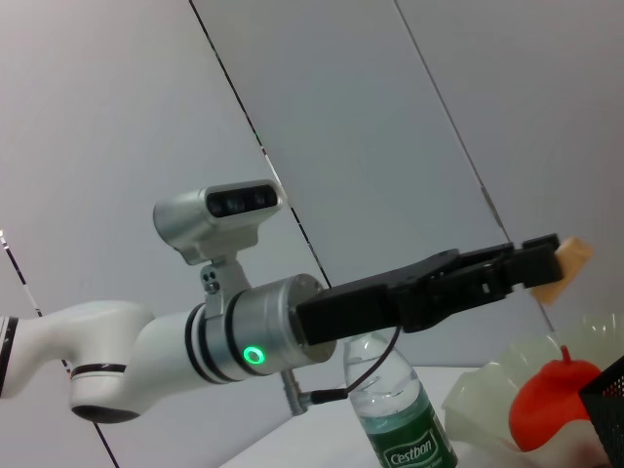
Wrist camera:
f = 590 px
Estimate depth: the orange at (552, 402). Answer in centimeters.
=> Approx. 44.9 centimeters.
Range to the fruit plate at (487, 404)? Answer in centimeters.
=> Approx. 54.9 centimeters.
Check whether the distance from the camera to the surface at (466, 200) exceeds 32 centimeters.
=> Yes.
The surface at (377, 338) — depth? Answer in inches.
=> Approx. 19.3 inches.
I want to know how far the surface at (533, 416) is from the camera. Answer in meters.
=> Approx. 0.446 meters.
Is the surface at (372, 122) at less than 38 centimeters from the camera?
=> No.
